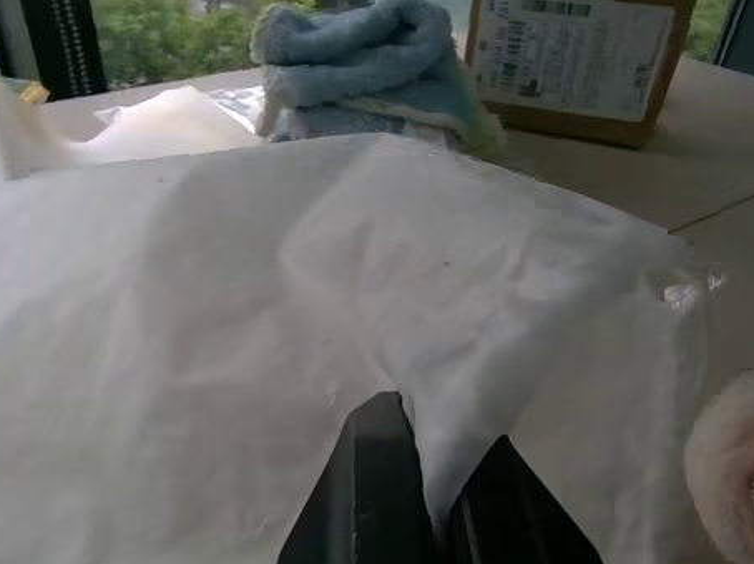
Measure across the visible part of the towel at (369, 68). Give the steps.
Physical size ≈ 12.1 cm
Edge pixels: (258, 61), (469, 75)
Size in pixels = sqrt((469 - 258)^2 + (75 - 61)^2) = 211 px
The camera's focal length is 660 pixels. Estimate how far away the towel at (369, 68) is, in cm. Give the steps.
Distance from the camera = focal length * physical size / size in pixels = 660 * 12.1 / 211 = 37.8 cm
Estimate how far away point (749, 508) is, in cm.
13.2
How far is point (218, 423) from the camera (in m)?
0.11
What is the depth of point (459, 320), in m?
0.09
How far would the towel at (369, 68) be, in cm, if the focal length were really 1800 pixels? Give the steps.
Distance from the camera = focal length * physical size / size in pixels = 1800 * 12.1 / 211 = 103.2 cm
